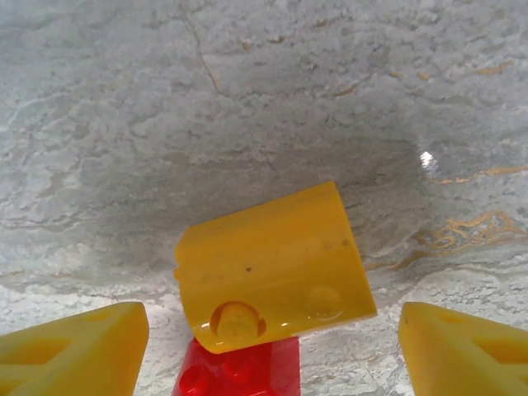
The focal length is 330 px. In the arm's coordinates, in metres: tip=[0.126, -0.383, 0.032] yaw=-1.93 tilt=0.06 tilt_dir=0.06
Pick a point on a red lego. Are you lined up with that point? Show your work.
Red lego: at (240, 372)
Going straight down, the gripper lands at: (272, 320)
Error right in the picture ≈ -0.008 m
Error up in the picture ≈ -0.009 m
Picture right, in the arm's axes = (cos(yaw), sin(yaw)) = (cos(-1.93), sin(-1.93)) = (-0.352, -0.936)
Picture up, in the arm's axes = (-sin(yaw), cos(yaw)) = (0.936, -0.352)
Move = error right · picture right + error up · picture up = -0.008 · (-0.352, -0.936) + (-0.009) · (0.936, -0.352) = (-0.006, 0.011) m
Target = tip + move = (0.126, -0.383) + (-0.006, 0.011) = (0.120, -0.372) m
Distance to move = √((-0.006)² + 0.011²) = 0.013 m
Lined up (within 0.02 m)? 0.013 < 0.02, so yes
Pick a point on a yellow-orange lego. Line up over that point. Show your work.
Yellow-orange lego: at (272, 267)
Going straight down, the gripper lands at: (272, 320)
Error right in the picture ≈ 0.001 m
Error up in the picture ≈ 0.026 m
Picture right, in the arm's axes = (cos(yaw), sin(yaw)) = (cos(-1.93), sin(-1.93)) = (-0.352, -0.936)
Picture up, in the arm's axes = (-sin(yaw), cos(yaw)) = (0.936, -0.352)
Move = error right · picture right + error up · picture up = 0.001 · (-0.352, -0.936) + 0.026 · (0.936, -0.352) = (0.024, -0.010) m
Target = tip + move = (0.126, -0.383) + (0.024, -0.010) = (0.150, -0.393) m
Distance to move = √(0.024² + (-0.010)²) = 0.026 m
Already lined up (within 0.02 m)? 0.026 ≥ 0.02, so no
